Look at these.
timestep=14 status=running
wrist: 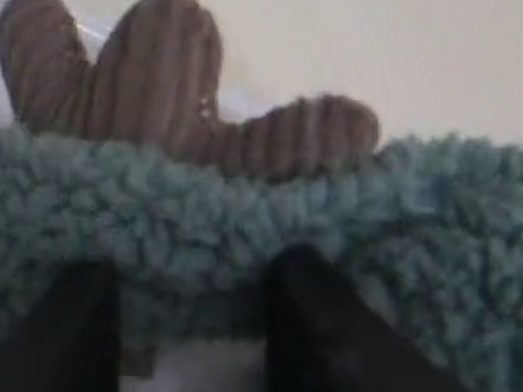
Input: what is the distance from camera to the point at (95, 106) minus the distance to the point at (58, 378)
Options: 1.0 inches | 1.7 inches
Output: 1.7 inches
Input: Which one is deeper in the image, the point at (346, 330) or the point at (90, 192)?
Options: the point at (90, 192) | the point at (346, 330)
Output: the point at (90, 192)
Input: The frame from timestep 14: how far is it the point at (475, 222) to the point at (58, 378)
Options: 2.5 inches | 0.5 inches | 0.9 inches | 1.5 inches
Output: 2.5 inches
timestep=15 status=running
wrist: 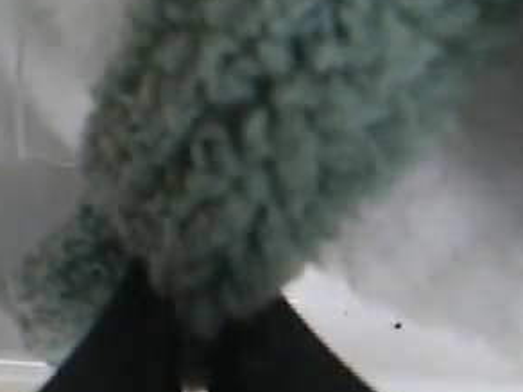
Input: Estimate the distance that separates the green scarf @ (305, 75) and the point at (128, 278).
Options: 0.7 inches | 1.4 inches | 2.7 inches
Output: 1.4 inches
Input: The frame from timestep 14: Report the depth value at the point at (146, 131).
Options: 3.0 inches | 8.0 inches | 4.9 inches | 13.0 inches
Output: 4.9 inches
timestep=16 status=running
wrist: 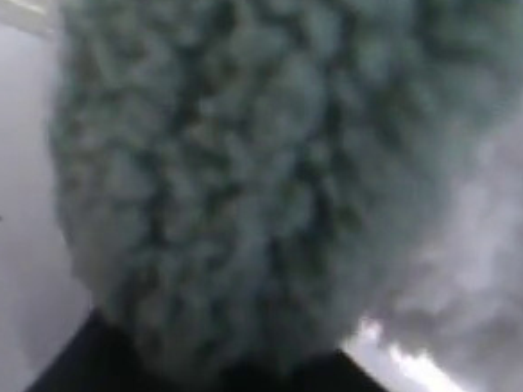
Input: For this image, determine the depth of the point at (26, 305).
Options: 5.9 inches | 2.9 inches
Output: 5.9 inches
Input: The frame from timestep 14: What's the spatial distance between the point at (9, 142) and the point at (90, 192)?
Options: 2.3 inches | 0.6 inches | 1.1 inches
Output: 0.6 inches
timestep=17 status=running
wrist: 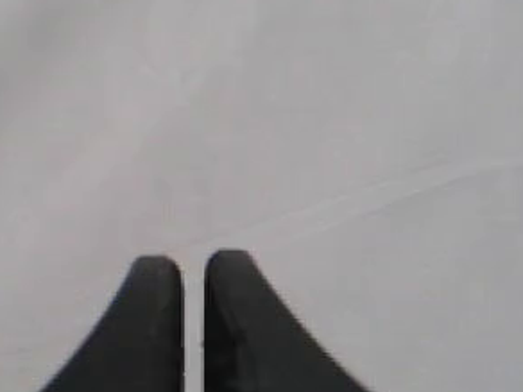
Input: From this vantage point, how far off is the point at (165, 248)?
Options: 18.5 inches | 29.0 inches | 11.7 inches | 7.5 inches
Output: 29.0 inches
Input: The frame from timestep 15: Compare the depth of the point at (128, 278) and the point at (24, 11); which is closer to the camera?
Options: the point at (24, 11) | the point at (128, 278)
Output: the point at (128, 278)
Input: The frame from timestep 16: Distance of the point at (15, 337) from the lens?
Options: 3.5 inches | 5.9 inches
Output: 5.9 inches
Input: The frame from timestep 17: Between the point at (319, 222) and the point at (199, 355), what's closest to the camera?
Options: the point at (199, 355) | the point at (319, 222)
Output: the point at (199, 355)
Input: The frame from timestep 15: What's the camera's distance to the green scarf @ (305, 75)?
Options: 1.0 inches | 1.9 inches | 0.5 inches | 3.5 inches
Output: 3.5 inches
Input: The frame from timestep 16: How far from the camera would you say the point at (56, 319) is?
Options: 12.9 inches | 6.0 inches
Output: 6.0 inches
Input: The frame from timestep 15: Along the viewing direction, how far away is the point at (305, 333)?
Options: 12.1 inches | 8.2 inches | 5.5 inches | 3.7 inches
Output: 3.7 inches
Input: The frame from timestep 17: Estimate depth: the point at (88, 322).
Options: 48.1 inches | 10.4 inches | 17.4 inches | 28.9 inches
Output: 28.9 inches
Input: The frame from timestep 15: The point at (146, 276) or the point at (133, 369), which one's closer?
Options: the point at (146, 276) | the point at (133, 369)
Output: the point at (133, 369)
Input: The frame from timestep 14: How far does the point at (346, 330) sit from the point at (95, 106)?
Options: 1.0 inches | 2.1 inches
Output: 2.1 inches
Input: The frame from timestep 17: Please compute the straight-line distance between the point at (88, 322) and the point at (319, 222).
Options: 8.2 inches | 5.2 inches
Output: 8.2 inches
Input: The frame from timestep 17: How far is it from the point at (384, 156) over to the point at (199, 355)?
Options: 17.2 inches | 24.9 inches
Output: 24.9 inches
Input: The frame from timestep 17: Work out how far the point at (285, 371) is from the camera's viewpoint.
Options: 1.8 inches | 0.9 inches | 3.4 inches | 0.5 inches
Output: 3.4 inches
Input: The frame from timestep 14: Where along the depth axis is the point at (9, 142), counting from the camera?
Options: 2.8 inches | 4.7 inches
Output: 4.7 inches
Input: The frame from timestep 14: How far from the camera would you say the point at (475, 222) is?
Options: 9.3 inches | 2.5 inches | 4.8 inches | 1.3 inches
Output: 4.8 inches
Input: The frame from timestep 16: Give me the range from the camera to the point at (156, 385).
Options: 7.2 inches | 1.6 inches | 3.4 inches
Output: 3.4 inches
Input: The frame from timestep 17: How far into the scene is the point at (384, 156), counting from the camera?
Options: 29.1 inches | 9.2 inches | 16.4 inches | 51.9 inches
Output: 29.1 inches
